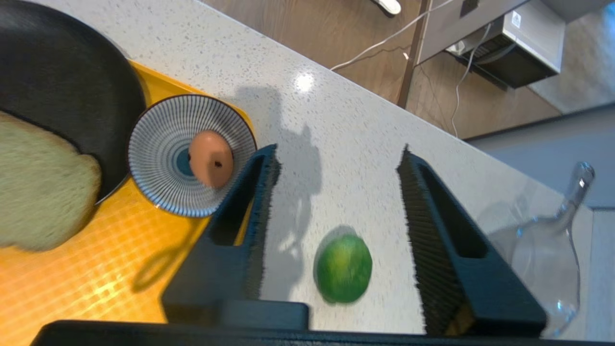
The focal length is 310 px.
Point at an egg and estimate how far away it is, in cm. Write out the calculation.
Position in the image: (210, 154)
Edge pixels: (206, 130), (215, 188)
Apparent size = sqrt((215 - 206)^2 + (188 - 130)^2) = 59 px
True size ≈ 5.6 cm
Depth = focal length * true size / apparent size = 310 * 5.6 / 59 = 29.4 cm
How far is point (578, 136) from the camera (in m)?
0.759
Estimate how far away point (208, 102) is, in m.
0.289
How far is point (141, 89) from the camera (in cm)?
28.9
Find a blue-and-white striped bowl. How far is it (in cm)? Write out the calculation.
Position in the image: (186, 114)
Edge pixels: (152, 201), (220, 101)
Apparent size = sqrt((220 - 152)^2 + (201 - 101)^2) = 121 px
True size ≈ 10.9 cm
Depth = focal length * true size / apparent size = 310 * 10.9 / 121 = 27.9 cm
